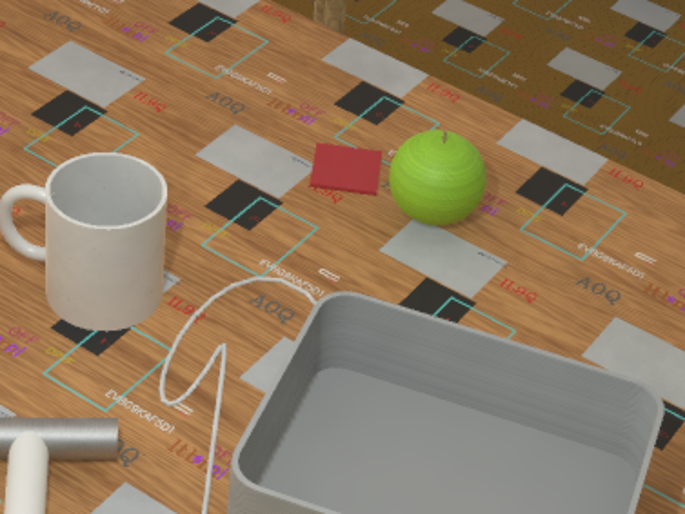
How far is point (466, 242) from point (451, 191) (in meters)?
0.051

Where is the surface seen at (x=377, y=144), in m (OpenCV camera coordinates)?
(0.027, -0.090, 1.444)

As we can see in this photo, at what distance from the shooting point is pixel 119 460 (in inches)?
46.00

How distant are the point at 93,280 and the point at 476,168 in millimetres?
303

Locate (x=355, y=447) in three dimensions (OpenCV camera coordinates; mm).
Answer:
(8, 124, 1192)

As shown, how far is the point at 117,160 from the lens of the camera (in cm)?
125.7

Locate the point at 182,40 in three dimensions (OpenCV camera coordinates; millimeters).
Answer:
(-135, -182, 1525)

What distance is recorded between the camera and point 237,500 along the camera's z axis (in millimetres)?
1085

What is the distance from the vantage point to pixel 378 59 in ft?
5.031

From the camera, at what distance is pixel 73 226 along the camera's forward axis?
1.198m

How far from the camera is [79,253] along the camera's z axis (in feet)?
3.975

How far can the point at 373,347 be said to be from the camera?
122.6 cm

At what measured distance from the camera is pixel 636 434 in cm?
118.9

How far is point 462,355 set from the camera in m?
1.203
